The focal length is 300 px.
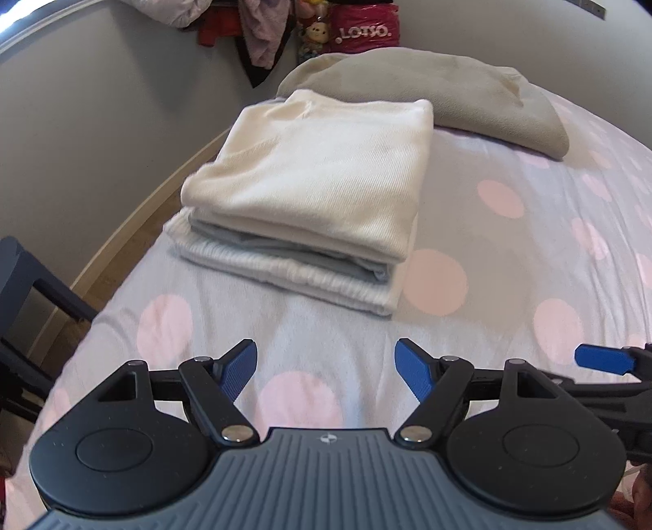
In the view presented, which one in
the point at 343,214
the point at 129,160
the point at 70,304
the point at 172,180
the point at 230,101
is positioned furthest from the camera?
the point at 230,101

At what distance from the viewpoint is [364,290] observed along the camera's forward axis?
0.847ft

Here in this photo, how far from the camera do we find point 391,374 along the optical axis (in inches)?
9.18

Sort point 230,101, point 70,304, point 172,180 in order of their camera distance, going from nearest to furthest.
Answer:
point 70,304, point 172,180, point 230,101

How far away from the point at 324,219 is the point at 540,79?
6.213ft

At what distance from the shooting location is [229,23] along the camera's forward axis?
92.4cm

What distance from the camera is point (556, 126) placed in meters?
0.399

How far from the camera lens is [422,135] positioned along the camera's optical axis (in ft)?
0.963

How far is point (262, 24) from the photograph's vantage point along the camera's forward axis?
0.944 metres

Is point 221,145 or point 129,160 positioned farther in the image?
point 221,145

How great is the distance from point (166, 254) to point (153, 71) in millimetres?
1003

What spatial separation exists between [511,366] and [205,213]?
27.1 cm

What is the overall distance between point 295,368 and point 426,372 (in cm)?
15.6

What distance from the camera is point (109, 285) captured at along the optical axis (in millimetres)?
892

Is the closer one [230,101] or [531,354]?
[531,354]

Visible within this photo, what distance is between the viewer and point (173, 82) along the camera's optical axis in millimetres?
932

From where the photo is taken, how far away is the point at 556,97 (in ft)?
2.316

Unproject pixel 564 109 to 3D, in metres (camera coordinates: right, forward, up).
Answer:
(0.759, 0.641, 0.522)

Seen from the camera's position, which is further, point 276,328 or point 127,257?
point 127,257

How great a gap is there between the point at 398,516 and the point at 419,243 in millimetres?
298

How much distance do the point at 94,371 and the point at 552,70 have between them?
2.168 meters

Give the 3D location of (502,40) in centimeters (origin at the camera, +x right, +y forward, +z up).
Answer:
(98.5, 112.3, 130.7)

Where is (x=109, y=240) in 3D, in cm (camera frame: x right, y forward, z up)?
(-82.6, 93.3, 12.1)
